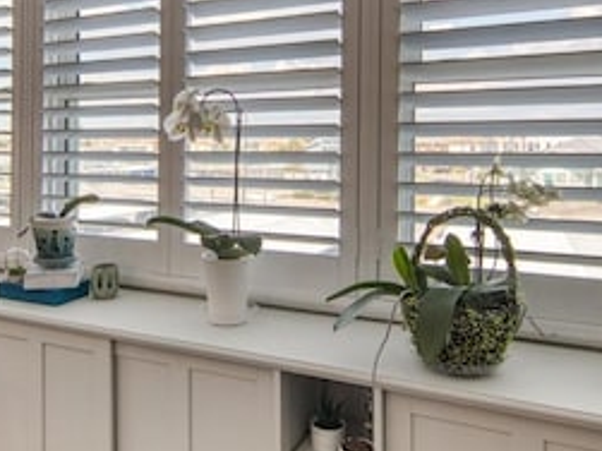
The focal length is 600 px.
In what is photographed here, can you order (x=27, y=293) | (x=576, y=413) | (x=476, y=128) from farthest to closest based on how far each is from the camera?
(x=27, y=293) > (x=476, y=128) > (x=576, y=413)

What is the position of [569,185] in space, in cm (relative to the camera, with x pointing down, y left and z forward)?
(-12, -67, 160)

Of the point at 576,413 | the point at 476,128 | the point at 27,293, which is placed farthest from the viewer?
the point at 27,293

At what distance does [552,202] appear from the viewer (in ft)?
5.07

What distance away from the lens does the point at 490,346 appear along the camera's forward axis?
4.70 ft

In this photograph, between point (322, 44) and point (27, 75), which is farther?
point (27, 75)

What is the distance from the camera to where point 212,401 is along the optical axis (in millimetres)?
1679

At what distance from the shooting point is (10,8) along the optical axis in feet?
7.23

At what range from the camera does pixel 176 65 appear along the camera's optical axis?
196 cm

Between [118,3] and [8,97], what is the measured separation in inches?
25.9

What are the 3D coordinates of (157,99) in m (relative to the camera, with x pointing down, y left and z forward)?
(-0.45, 0.51, 2.01)

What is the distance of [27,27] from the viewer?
7.17ft

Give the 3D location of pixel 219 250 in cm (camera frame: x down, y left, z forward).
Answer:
(6, 24, 173)

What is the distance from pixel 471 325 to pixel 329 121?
28.1 inches

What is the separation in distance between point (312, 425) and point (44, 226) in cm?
109

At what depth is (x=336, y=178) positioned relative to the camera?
1.81 m

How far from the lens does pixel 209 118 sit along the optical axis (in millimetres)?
1687

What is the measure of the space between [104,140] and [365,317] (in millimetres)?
1100

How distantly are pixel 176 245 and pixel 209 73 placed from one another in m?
0.60

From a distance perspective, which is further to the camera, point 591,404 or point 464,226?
point 464,226

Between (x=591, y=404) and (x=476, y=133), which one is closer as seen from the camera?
(x=591, y=404)

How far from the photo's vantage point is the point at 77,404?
185 centimetres

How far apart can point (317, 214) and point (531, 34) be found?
764mm
